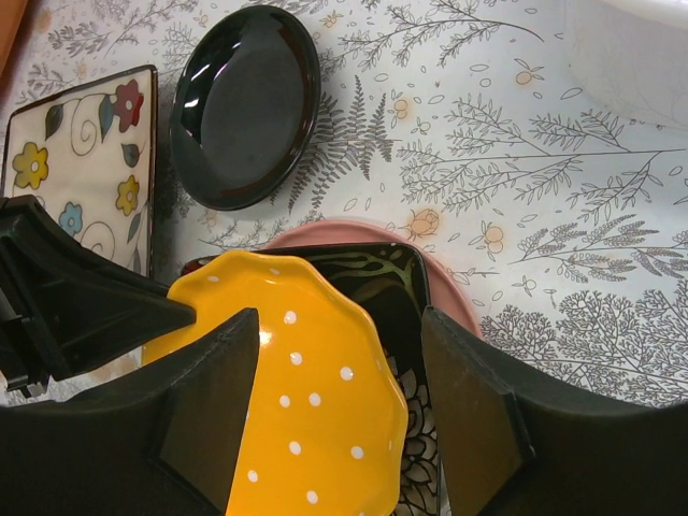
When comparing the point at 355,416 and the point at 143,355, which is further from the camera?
the point at 143,355

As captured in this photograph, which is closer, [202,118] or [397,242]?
[397,242]

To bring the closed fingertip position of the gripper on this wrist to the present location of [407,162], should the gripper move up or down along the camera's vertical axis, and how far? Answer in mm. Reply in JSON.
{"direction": "up", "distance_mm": 86}

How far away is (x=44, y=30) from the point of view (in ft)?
1.569

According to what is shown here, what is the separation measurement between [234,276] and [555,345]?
0.199m

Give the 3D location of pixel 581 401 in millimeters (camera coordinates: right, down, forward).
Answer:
(39, 23, 69)

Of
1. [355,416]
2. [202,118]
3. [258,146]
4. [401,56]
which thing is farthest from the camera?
[202,118]

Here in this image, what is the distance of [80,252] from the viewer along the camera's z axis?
258mm

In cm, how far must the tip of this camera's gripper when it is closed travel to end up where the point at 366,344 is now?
9.1

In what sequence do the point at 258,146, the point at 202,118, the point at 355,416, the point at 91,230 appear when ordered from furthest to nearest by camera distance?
the point at 91,230
the point at 202,118
the point at 258,146
the point at 355,416

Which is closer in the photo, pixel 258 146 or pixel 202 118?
pixel 258 146

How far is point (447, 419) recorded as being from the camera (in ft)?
0.365

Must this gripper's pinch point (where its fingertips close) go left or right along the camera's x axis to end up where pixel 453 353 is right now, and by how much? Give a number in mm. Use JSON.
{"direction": "right", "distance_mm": 29}

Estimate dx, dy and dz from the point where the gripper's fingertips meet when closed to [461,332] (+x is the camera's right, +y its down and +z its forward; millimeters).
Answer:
(33, 0, -34)

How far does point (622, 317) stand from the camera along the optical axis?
0.227 m

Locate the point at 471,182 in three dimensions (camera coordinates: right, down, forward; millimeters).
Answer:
(80, -51, 266)

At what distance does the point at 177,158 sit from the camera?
33.5 centimetres

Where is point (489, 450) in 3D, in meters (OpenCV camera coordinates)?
(0.028, 0.036, 0.080)

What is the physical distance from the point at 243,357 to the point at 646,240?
221mm

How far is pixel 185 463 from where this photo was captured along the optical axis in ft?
0.264

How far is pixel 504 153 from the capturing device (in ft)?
0.847

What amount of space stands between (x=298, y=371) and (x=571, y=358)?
0.520 feet

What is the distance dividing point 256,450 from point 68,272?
15.5 cm

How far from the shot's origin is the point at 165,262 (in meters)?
0.375

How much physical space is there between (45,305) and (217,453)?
19.0cm

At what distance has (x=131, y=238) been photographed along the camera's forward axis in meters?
0.352

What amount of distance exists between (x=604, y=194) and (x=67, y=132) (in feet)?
1.488
